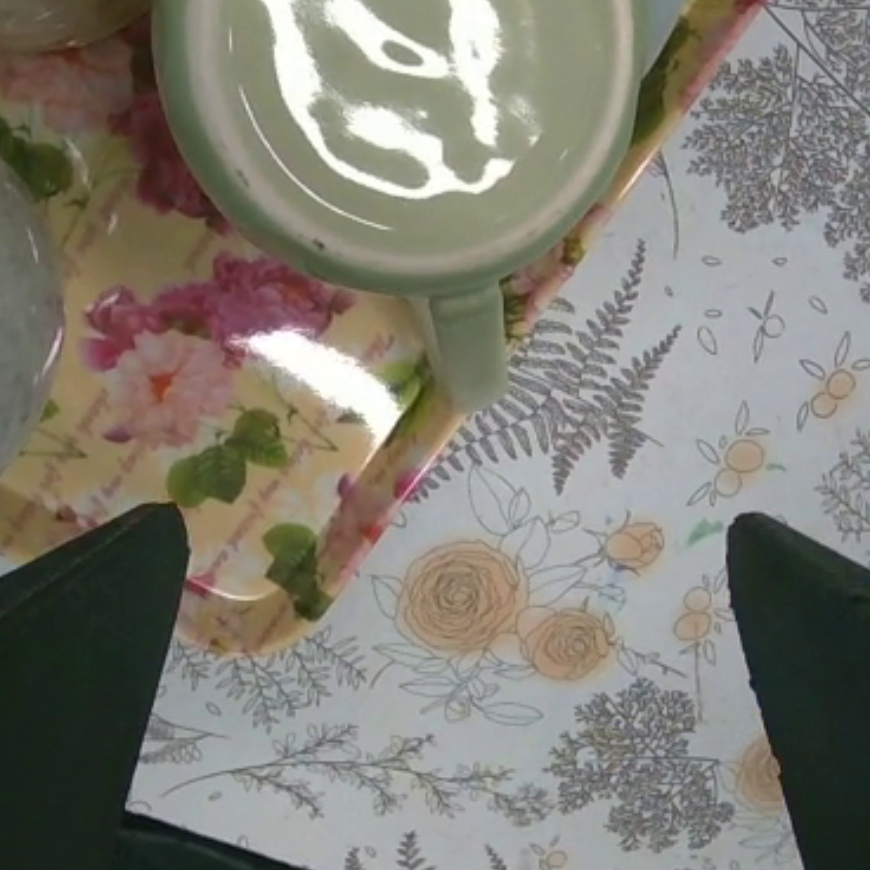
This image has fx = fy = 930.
left or right from the jaws to the floral tray at pixel (308,414):
left
fingertip-to-mug at pixel (398,29) lateral offset:
left: 0.9 cm
fingertip advance needed to reach the floral tray at pixel (308,414):
8.3 cm
